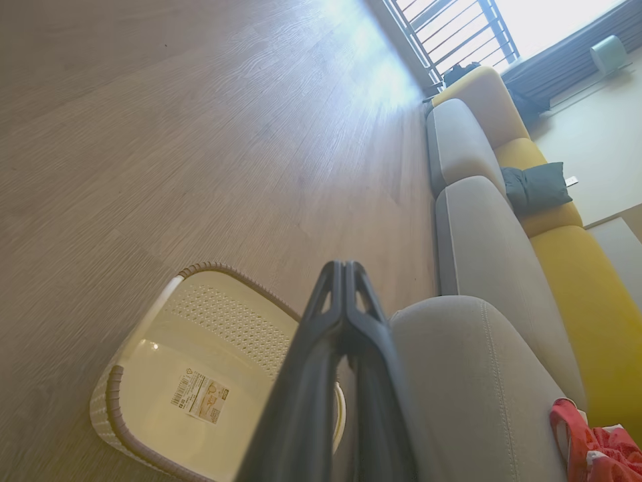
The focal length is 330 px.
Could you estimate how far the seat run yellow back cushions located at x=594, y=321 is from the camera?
approximately 129.0 centimetres
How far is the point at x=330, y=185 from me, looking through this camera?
approximately 108.1 centimetres
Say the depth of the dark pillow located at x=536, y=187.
approximately 185.6 centimetres
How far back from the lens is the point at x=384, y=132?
approximately 172.6 centimetres
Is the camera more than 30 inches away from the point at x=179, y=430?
no
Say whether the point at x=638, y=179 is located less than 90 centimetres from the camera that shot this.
no
